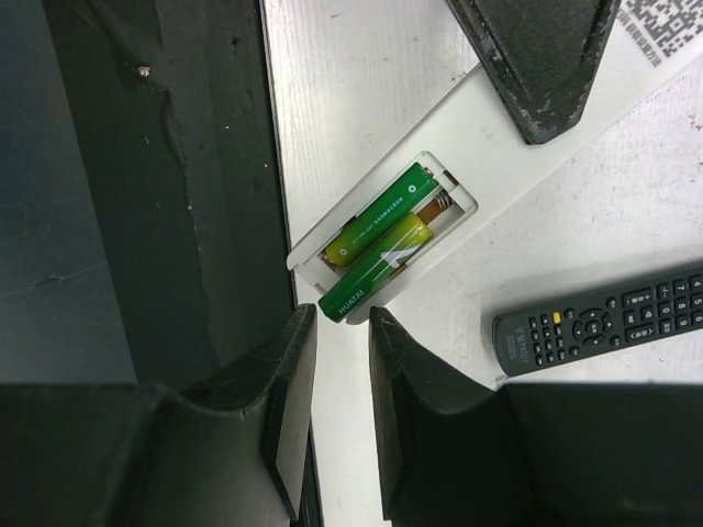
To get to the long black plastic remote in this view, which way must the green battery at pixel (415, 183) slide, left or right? right
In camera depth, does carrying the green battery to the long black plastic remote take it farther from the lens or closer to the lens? farther
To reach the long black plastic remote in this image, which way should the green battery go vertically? down
